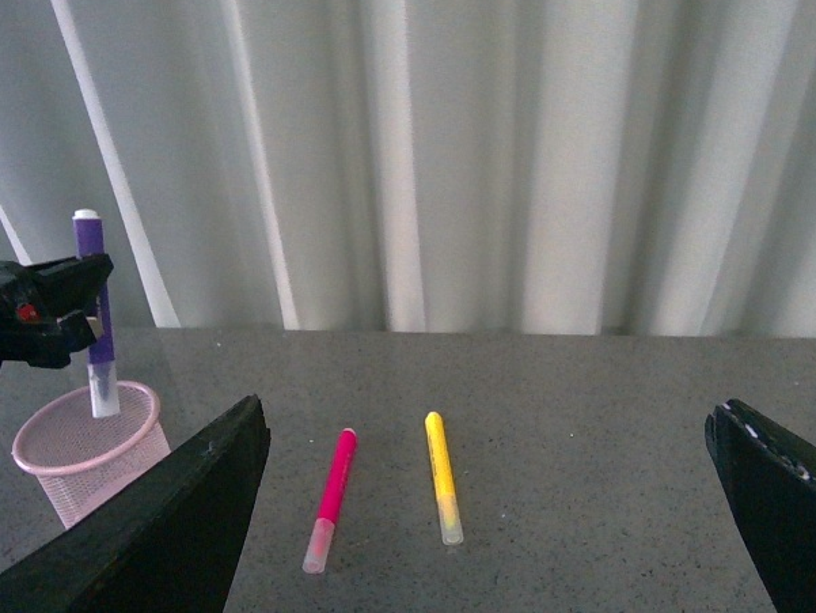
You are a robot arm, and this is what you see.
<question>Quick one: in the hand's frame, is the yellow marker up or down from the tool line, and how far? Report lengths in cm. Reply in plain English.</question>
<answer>That's 28.1 cm down, gripper frame.</answer>
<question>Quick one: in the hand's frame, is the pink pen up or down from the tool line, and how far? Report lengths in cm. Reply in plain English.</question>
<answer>That's 28.3 cm down, gripper frame.</answer>
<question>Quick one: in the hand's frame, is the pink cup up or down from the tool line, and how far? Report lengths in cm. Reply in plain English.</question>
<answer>That's 19.6 cm down, gripper frame.</answer>
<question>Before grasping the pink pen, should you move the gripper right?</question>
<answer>no</answer>
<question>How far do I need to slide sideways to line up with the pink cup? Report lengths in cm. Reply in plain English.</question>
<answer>It comes to 23.0 cm left.</answer>
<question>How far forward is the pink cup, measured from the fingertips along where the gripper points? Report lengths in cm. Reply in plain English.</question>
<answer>Approximately 15.0 cm.</answer>
